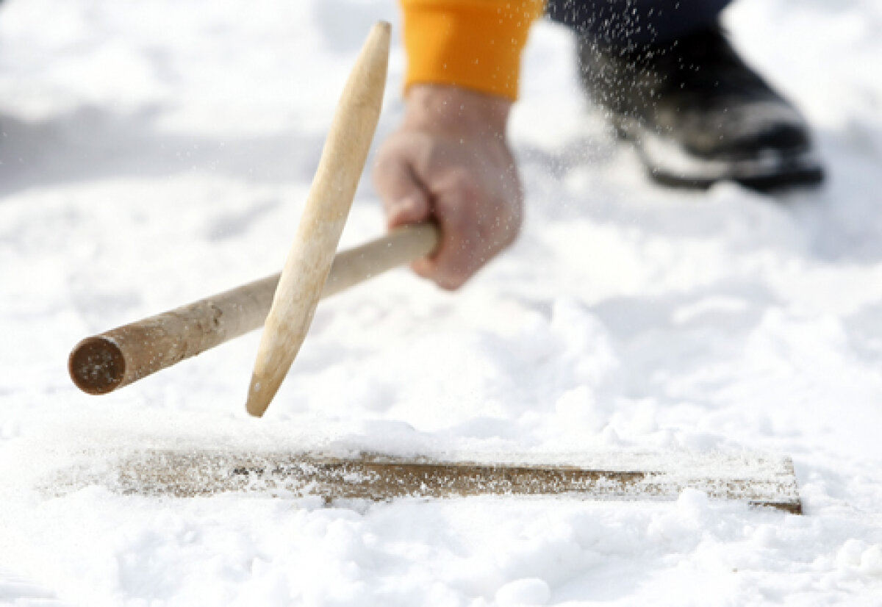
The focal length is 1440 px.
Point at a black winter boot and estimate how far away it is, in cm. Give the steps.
Pixel: (700, 113)
Endpoints: (578, 56), (822, 171)
Span in pixels = sqrt((822 - 578)**2 + (171 - 56)**2) = 270 px
True span ~ 21.0 cm
Distance from the camera = focal length * true span / span in pixels = 1440 * 21.0 / 270 = 112.0 cm
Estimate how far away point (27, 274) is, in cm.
92.1
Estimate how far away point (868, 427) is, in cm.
75.9
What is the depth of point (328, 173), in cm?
68.0
